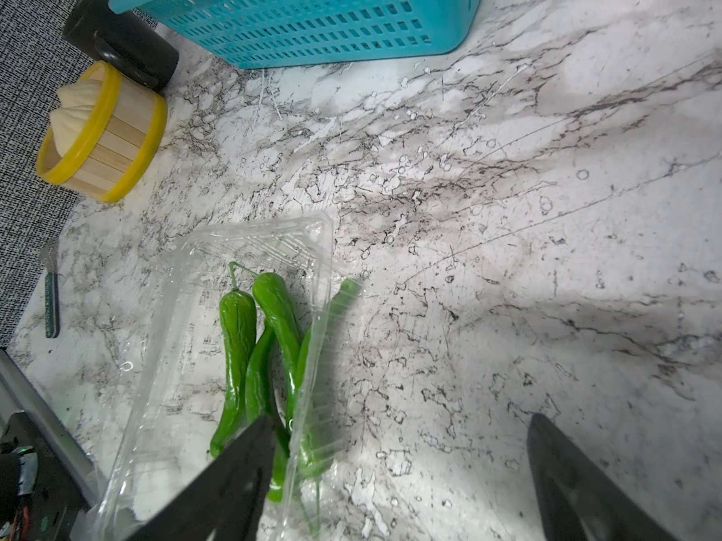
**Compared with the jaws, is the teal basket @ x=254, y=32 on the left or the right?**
Left

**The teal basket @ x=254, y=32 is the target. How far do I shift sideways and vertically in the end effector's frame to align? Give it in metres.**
Left: 0.128 metres, then up: 0.136 metres

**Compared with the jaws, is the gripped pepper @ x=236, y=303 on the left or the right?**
Left

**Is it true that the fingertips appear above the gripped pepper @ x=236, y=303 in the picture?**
No

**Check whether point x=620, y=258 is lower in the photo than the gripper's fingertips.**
No

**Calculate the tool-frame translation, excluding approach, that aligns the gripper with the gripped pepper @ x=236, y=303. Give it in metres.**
Left: 0.112 metres, then down: 0.027 metres

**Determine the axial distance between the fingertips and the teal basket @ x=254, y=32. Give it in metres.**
~0.252 metres

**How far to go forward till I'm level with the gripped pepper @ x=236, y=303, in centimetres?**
~10.8 centimetres

